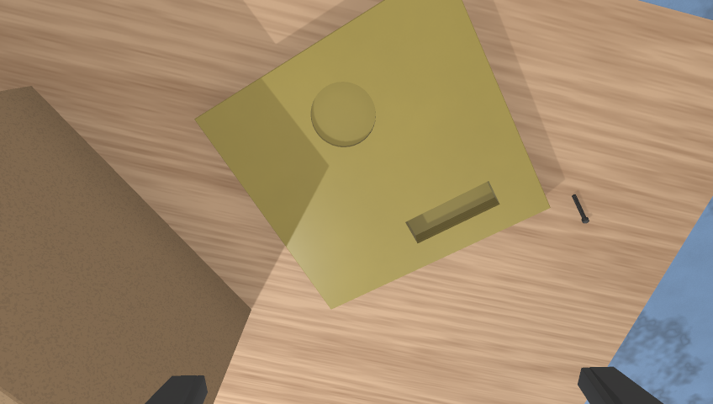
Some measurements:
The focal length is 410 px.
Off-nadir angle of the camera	23 degrees
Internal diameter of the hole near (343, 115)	40 millimeters
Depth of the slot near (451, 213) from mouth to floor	12 millimeters
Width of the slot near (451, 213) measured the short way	19 millimeters
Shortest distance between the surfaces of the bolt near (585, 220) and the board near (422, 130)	20 millimeters
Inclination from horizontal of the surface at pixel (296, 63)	0 degrees
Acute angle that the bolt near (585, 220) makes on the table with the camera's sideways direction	58 degrees
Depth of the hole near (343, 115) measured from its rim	3 millimeters
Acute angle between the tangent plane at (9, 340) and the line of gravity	0 degrees
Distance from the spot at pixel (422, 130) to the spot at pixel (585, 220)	139 millimeters
